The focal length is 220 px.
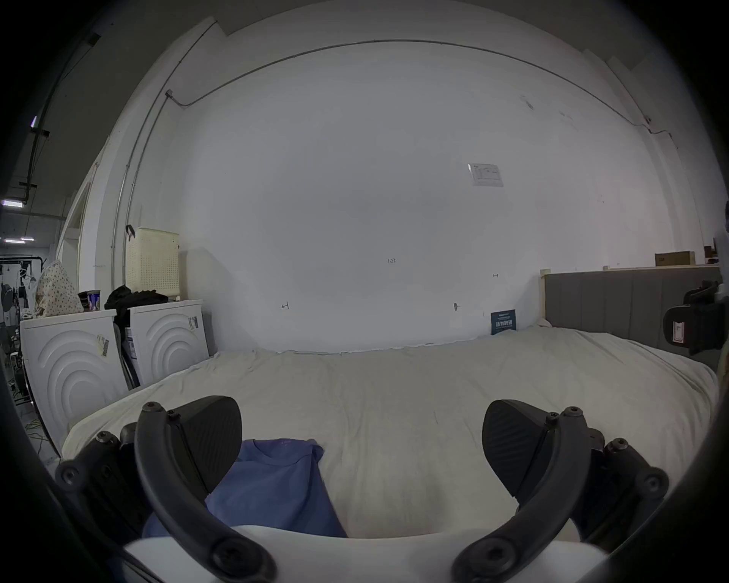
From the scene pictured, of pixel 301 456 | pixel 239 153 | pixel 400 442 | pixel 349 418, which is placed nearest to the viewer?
pixel 301 456

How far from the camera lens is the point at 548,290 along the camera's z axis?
3.157 ft

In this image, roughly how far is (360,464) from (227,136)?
214.9cm

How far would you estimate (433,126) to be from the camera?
1106 millimetres

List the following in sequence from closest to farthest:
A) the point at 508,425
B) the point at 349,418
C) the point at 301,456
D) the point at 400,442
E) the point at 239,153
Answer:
the point at 508,425, the point at 301,456, the point at 400,442, the point at 349,418, the point at 239,153

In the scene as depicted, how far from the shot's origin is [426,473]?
27.8 centimetres

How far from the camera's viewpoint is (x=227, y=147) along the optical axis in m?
1.228

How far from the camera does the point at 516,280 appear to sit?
43.53 inches

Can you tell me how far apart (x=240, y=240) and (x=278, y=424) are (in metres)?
1.202

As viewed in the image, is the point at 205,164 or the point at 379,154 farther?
the point at 205,164

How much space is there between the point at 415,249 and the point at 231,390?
1.090 m

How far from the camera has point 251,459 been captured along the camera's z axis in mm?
300

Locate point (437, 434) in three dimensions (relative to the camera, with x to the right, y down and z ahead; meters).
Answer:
(0.155, 0.301, 0.378)

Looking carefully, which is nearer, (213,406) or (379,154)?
(213,406)

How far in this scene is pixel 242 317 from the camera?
126.3 centimetres

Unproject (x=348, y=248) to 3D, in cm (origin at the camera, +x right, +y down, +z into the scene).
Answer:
(-9.0, -24.6, 118.3)

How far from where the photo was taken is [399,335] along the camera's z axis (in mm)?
1171

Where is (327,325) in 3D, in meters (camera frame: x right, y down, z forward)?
(-0.215, 0.184, 1.206)

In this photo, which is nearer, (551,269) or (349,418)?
(349,418)

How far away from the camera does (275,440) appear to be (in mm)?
364

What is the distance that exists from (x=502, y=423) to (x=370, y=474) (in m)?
0.352

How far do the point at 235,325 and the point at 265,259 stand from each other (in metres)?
0.492

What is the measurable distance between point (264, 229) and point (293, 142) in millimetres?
637
